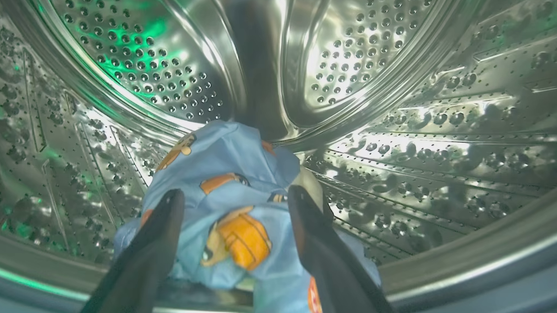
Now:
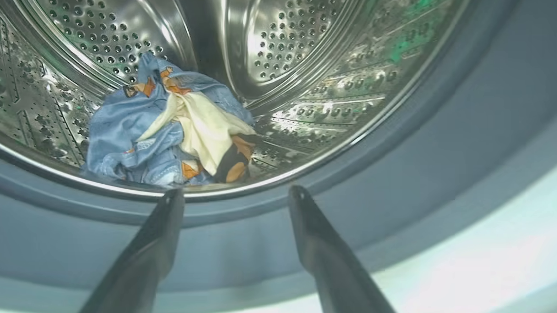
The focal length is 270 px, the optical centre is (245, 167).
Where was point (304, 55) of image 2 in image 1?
[372, 75]
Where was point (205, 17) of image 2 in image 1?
[256, 36]
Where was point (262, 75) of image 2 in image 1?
[320, 99]
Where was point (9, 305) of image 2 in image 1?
out of view
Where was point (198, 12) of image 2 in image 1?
[249, 32]
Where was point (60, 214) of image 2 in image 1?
out of view
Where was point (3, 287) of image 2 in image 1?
out of view
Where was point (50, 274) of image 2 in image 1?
out of view
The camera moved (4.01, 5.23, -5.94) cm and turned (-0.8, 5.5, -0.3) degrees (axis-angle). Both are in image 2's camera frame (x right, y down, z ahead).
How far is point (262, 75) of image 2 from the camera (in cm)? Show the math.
Same point in image 1: (320, 99)
Lens distortion: small
With the camera's turn undone = (320, 99) rotated by (0.8, -5.5, 0.3) degrees = (293, 97)
Shift in x = 293 - 262 = 31 px
Pixels from centre = 293 - 245 = 48 px
Depth = (focal length · move right - pixels from centre · move ahead) / shift = (270 · 4.01 - 48 · (-5.94)) / 31 = (1082.7 - (-285.12)) / 31 = 1367.82 / 31 = 44.1 cm
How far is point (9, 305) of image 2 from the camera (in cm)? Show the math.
Same point in image 1: out of view, so can't triangulate
Estimated depth ≈ 14.0 cm
